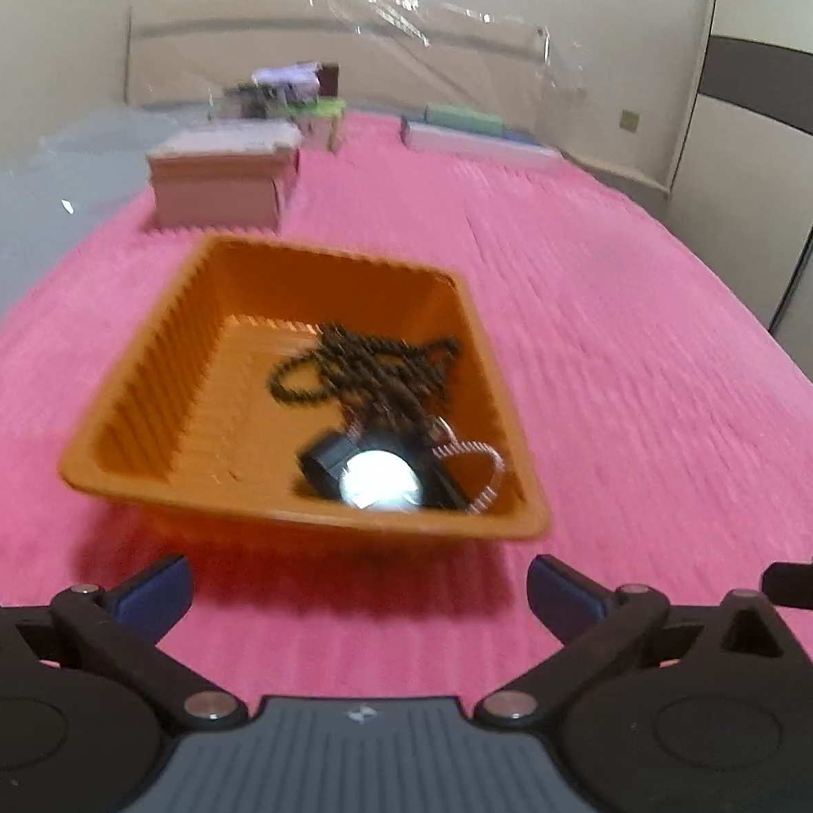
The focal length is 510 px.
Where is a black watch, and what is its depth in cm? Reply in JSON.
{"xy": [375, 472], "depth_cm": 24.9}
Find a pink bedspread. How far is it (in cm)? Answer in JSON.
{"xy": [613, 355], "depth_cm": 45.1}
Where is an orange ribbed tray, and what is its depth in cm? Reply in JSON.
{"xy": [142, 384], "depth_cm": 25.2}
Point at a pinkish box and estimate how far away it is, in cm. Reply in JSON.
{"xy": [222, 179], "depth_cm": 50.4}
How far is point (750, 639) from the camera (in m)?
0.069
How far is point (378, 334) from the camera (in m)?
0.403
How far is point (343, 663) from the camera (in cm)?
21.7
